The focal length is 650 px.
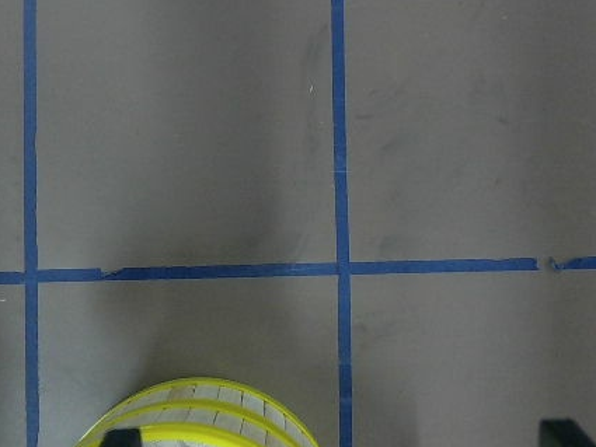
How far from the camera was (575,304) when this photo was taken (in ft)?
1.714

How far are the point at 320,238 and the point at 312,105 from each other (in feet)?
0.348

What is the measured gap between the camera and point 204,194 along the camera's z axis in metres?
0.511

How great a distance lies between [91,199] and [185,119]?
0.318ft

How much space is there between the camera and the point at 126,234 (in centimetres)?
51.0

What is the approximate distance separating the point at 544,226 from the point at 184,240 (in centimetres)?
28.7

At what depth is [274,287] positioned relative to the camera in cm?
51.5

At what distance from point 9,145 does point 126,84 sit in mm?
104

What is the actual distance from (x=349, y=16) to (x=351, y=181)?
0.434 ft

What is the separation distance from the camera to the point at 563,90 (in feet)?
1.699

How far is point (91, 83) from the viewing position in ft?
1.660

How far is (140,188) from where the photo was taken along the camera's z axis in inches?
20.05

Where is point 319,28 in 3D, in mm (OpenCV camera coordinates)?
(17, -155, 511)

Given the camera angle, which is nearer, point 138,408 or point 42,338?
point 138,408

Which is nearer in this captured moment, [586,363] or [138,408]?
[138,408]

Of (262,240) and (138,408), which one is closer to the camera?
(138,408)

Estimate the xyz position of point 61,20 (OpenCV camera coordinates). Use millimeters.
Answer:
(-187, -161, 504)

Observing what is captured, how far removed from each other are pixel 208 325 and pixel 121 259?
86mm

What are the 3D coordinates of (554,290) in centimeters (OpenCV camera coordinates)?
(20.5, 5.4, 52.2)

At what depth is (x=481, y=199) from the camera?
518 mm

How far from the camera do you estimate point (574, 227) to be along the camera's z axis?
521 millimetres
